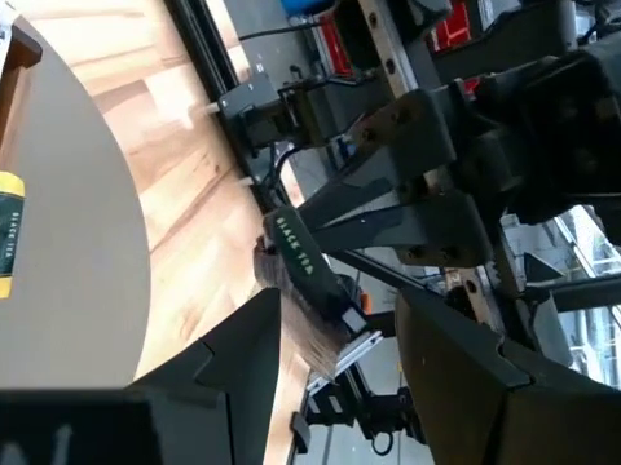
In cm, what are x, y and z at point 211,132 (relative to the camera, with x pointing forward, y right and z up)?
(53.1, -12.6, 12.7)

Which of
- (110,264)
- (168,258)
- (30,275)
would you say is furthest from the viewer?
(168,258)

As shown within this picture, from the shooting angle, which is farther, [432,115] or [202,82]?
[202,82]

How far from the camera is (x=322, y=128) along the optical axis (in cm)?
52.5

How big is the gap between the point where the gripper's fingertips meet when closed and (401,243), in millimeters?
57

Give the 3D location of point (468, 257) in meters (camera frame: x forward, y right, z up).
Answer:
(0.157, 0.059, -0.009)

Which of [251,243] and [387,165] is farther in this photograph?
[251,243]

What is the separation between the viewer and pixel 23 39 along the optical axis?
8.97 inches

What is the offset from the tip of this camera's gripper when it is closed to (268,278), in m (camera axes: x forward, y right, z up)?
(0.034, -0.022, 0.004)

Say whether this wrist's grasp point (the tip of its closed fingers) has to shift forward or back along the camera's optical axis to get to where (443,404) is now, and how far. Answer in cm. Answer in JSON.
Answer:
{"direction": "back", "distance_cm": 3.2}

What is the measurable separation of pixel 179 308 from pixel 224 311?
0.08m

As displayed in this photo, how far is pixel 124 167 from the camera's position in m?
0.37

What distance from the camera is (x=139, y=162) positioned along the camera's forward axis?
393 mm

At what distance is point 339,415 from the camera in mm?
796

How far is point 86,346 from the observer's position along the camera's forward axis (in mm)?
295

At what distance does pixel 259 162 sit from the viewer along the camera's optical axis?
0.59 metres

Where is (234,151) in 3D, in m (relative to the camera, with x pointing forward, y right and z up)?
(0.570, -0.104, 0.110)

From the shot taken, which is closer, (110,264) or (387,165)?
(387,165)

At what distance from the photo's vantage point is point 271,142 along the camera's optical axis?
0.57 meters

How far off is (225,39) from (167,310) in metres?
0.43

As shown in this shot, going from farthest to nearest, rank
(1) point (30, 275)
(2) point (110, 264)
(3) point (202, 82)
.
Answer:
(3) point (202, 82) > (2) point (110, 264) > (1) point (30, 275)

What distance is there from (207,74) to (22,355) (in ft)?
1.31

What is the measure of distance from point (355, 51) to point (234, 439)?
0.18 metres

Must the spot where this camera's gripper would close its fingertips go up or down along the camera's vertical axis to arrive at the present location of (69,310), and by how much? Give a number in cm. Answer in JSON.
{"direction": "down", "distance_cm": 3.5}

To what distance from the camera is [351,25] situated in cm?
18.9

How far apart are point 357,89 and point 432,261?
385 millimetres

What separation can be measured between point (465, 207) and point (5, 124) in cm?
24.0
